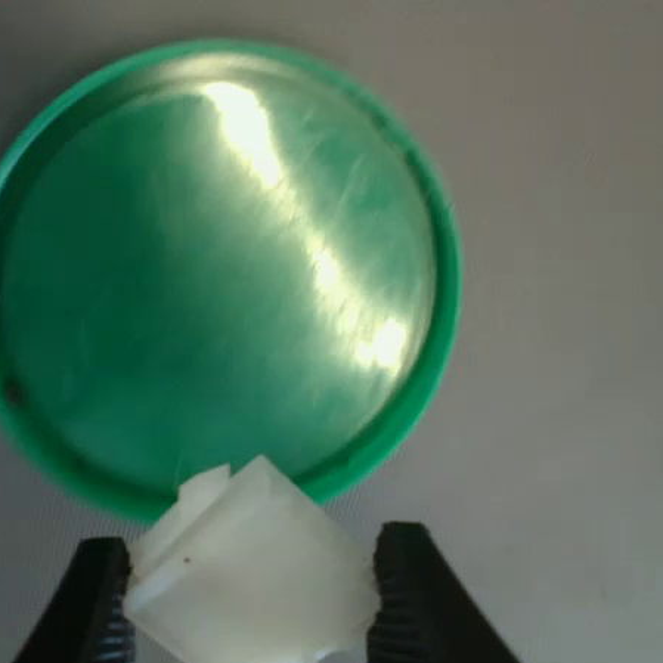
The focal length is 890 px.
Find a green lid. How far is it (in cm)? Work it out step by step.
Location: (207, 265)
Edge pixels: (181, 43), (231, 464)
Size in pixels = sqrt((231 - 181)^2 + (464 - 43)^2) = 424 px
Actual size: about 7.7 cm
Depth = focal length * actual size / size in pixels = 890 * 7.7 / 424 = 16.2 cm
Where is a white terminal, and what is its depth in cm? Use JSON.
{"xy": [251, 584], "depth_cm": 11.6}
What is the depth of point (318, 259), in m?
0.160
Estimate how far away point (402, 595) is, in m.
0.103
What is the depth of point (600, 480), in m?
0.186
